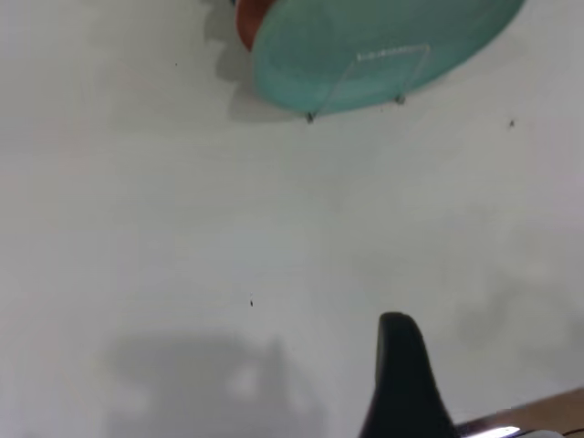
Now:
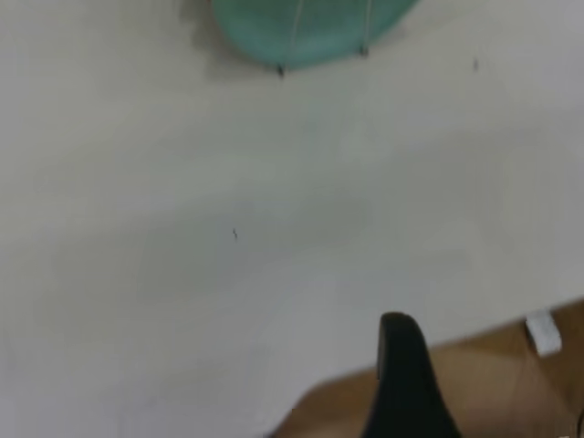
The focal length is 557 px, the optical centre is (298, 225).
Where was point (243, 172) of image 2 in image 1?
[264, 230]
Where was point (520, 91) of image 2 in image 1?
[553, 159]
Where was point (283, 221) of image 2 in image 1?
[301, 286]
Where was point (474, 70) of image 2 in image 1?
[510, 130]
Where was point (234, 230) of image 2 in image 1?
[251, 293]
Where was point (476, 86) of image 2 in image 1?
[510, 149]
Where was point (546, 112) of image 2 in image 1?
[574, 185]
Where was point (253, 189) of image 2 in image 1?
[273, 249]
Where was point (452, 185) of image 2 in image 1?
[471, 259]
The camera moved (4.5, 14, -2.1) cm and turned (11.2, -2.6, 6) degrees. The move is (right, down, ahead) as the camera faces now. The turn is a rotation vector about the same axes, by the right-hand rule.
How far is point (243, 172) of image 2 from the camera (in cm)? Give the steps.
Match in image 1: (264, 230)
Lens distortion: small
With the camera's turn undone = (264, 230) rotated by (-11.2, 2.6, -6) degrees = (295, 343)
Disparity in y = 343 - 172 = 171 px
Pixels from centre = 343 - 225 = 118 px
Depth = (focal length * move down - pixels from centre * move ahead) / disparity = (557 * 14 - 118 * (-2.1)) / 171 = (7798 - (-247.8)) / 171 = 8045.8 / 171 = 47.1 cm
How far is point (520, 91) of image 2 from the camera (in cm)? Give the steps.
Match in image 1: (553, 159)
Lens distortion: small
With the camera's turn undone = (553, 159) rotated by (-11.2, 2.6, -6) degrees = (579, 240)
Disparity in y = 240 - 91 = 149 px
Pixels from centre = 240 - 225 = 15 px
Depth = (focal length * move down - pixels from centre * move ahead) / disparity = (557 * 14 - 15 * (-2.1)) / 149 = (7798 - (-31.5)) / 149 = 7829.5 / 149 = 52.5 cm
